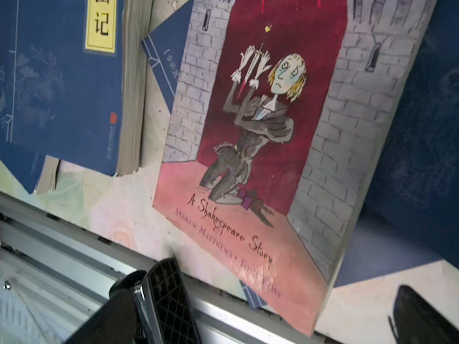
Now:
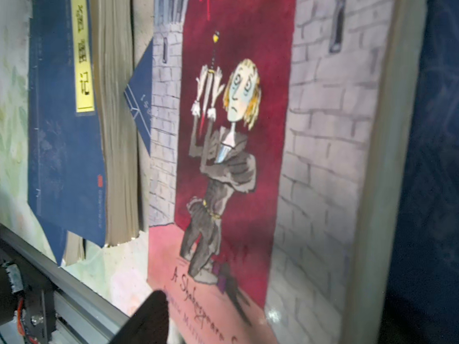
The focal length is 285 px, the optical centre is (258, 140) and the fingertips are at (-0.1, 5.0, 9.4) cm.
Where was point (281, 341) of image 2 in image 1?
[300, 232]
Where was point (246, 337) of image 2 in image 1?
[267, 234]
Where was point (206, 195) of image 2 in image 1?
[238, 141]
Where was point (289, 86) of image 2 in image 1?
[331, 81]
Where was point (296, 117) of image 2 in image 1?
[333, 101]
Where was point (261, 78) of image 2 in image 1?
[307, 70]
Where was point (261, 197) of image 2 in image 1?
[294, 146]
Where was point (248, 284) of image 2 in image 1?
[274, 202]
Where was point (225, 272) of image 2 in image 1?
[251, 195]
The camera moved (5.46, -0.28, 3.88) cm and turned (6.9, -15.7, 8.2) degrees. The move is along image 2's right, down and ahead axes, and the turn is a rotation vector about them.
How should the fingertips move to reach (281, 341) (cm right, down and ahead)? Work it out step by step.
Same point in image 1: (300, 232)
Lens distortion: small
With the camera's turn undone = (300, 232) rotated by (-6.9, 15.7, -8.2) degrees = (408, 268)
Shift in x = 408 − 281 = 127 px
Pixels from centre = 408 − 258 = 150 px
Depth = (focal length × move right − pixels from centre × move ahead) ÷ shift = (285 × 5.46 − 150 × 3.88) ÷ 127 = (1556.1 − 582) ÷ 127 = 974.1 ÷ 127 = 7.7 cm
Right of the camera ≈ 0.6 cm
Down from the camera ≈ 5.1 cm
From the fingertips = (right, down, depth) − fingertips = (0.6, 5.1, 7.7) − (-0.1, 5.0, 9.4) = (0.7, 0.1, -1.7) cm
Between the fingers? yes
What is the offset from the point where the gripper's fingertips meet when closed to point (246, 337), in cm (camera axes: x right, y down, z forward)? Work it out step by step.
Same point in image 1: (267, 234)
Lens distortion: small
With the camera's turn undone = (267, 234) rotated by (-6.9, 15.7, -8.2) degrees = (368, 272)
Shift in x = 368 − 246 = 122 px
Pixels from centre = 368 − 258 = 110 px
Depth = (focal length × move right − pixels from centre × move ahead) ÷ shift = (285 × 5.46 − 110 × 3.88) ÷ 122 = (1556.1 − 426.8) ÷ 122 = 1129.3 ÷ 122 = 9.3 cm
Right of the camera ≈ -0.4 cm
Down from the camera ≈ 6.0 cm
From the fingertips = (right, down, depth) − fingertips = (-0.4, 6.0, 9.3) − (-0.1, 5.0, 9.4) = (-0.3, 1.0, -0.1) cm
Between the fingers? yes
